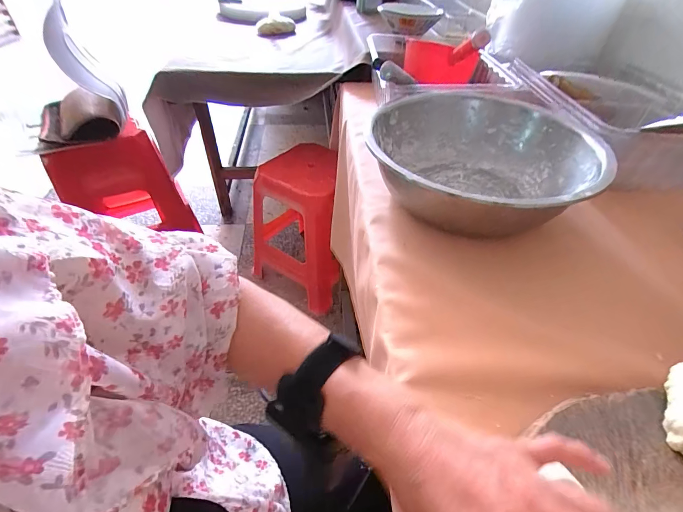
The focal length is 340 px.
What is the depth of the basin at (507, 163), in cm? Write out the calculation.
Opposite edges: (365, 135), (611, 182)
True size ≈ 39.8 cm
Size in the image = sqrt((611 - 365)^2 + (182 - 135)^2) = 250 px
Depth = focal length * true size / size in the image = 340 * 39.8 / 250 = 54.1 cm
